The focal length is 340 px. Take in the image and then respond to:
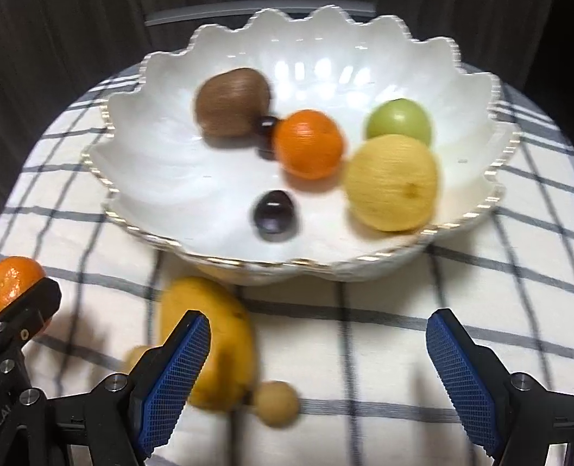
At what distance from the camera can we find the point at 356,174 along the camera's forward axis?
16.7cm

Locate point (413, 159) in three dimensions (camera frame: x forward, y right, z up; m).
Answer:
(0.154, 0.062, 0.036)

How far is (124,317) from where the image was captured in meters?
0.187

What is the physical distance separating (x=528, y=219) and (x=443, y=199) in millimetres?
86

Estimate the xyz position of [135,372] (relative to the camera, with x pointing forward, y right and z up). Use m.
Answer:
(0.081, -0.043, -0.039)

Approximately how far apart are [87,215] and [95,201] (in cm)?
1.5

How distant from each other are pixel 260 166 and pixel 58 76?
1044mm

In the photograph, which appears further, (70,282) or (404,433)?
(70,282)

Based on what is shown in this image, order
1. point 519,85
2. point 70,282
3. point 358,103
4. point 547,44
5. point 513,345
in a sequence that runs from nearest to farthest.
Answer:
point 513,345 < point 70,282 < point 358,103 < point 547,44 < point 519,85

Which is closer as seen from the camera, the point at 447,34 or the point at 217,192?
the point at 217,192

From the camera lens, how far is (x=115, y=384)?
2.96 inches

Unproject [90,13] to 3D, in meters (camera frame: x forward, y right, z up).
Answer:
(0.664, -0.566, 0.598)

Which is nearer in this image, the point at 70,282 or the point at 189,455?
the point at 189,455

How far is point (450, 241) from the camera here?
0.200 meters

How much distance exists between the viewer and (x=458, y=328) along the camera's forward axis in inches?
3.71

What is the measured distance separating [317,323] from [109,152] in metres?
0.168

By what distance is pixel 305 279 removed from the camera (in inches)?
7.68

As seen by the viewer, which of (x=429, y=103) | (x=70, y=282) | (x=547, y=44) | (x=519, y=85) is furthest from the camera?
(x=519, y=85)

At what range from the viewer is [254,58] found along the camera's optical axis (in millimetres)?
287

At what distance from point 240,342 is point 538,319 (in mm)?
176

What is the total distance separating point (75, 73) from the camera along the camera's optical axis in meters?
0.842

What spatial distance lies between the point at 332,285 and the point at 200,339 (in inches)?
3.93

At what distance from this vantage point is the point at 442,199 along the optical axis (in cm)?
18.6
